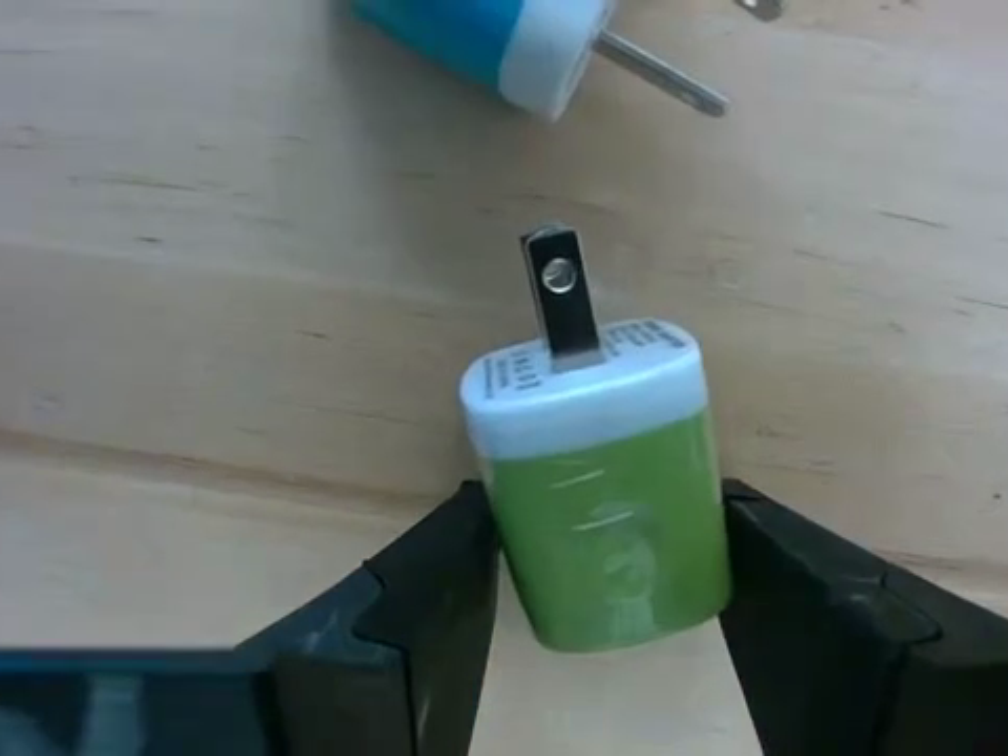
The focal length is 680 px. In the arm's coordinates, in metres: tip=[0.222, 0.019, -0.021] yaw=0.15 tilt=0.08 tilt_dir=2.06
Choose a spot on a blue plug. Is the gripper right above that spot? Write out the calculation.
Blue plug: pixel (492, 43)
Going straight down, the gripper lands at: (604, 503)
Gap right in the image ≈ -0.013 m
Gap up in the image ≈ 0.063 m
Image right, in the arm's axes = (cos(yaw), sin(yaw)) = (cos(0.15), sin(0.15)) = (0.989, 0.149)
Image up, in the arm's axes = (-sin(yaw), cos(yaw)) = (-0.149, 0.989)
Move = gap right * image right + gap up * image up = -0.013 * (0.989, 0.149) + 0.063 * (-0.149, 0.989) = (-0.022, 0.060) m
Target = tip + move = (0.222, 0.019) + (-0.022, 0.060) = (0.200, 0.079) m
Distance to move = sqrt((-0.022)^2 + 0.060^2) = 0.064 m
Lined up (within 0.02 m)? 0.064 >= 0.02, so no
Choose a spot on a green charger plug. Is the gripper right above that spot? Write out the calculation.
Green charger plug: pixel (603, 505)
Going straight down, the gripper lands at: (604, 503)
Gap right in the image ≈ -0.002 m
Gap up in the image ≈ 0.013 m
Image right, in the arm's axes = (cos(yaw), sin(yaw)) = (cos(0.15), sin(0.15)) = (0.989, 0.149)
Image up, in the arm's axes = (-sin(yaw), cos(yaw)) = (-0.149, 0.989)
Move = gap right * image right + gap up * image up = -0.002 * (0.989, 0.149) + 0.013 * (-0.149, 0.989) = (-0.004, 0.013) m
Target = tip + move = (0.222, 0.019) + (-0.004, 0.013) = (0.218, 0.032) m
Distance to move = sqrt((-0.004)^2 + 0.013^2) = 0.014 m
Lined up (within 0.02 m)? 0.014 < 0.02, so yes
